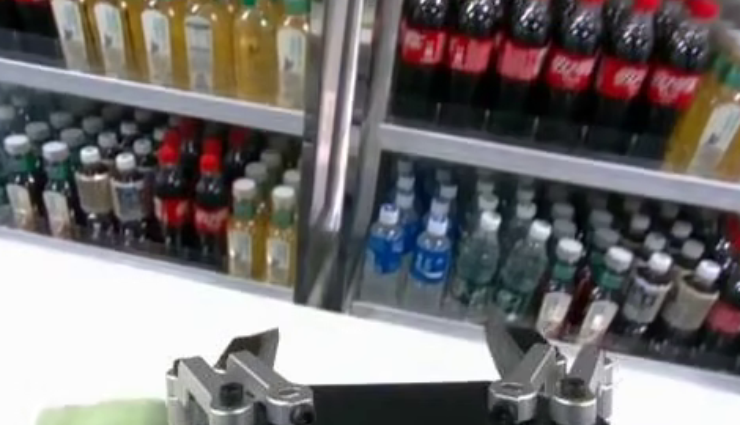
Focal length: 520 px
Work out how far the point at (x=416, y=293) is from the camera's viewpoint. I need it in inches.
Around 36.1 in.

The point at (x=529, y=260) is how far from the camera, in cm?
I'd estimate 84.9 cm.

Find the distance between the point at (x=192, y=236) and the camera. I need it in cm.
That's 96.7 cm.

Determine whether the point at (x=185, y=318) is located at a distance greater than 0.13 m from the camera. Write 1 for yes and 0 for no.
1

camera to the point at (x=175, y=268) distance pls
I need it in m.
Roughly 0.976 m.

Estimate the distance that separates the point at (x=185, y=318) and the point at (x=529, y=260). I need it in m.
Just about 0.669 m.

